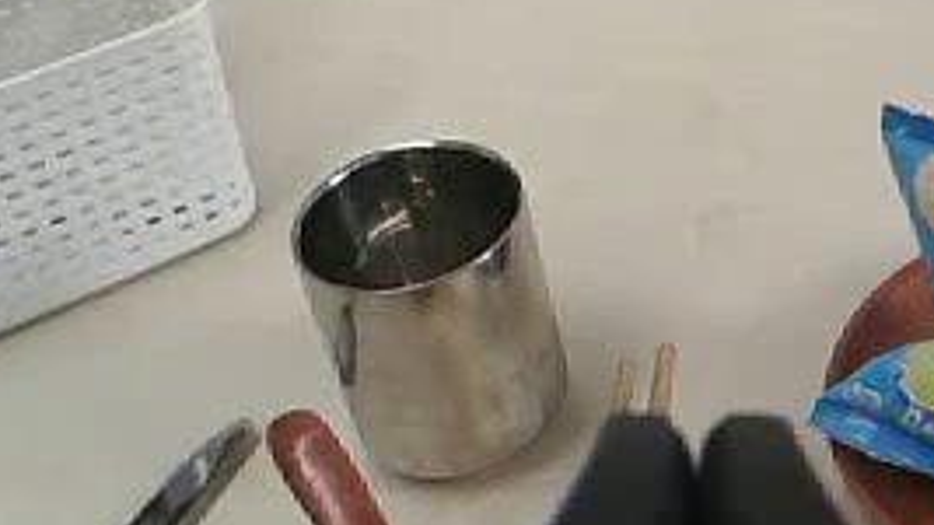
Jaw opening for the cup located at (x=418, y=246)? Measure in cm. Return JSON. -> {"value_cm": 6.3}
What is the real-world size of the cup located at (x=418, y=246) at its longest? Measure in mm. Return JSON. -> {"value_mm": 97}
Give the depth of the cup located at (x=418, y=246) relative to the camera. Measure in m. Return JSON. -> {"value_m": 0.524}
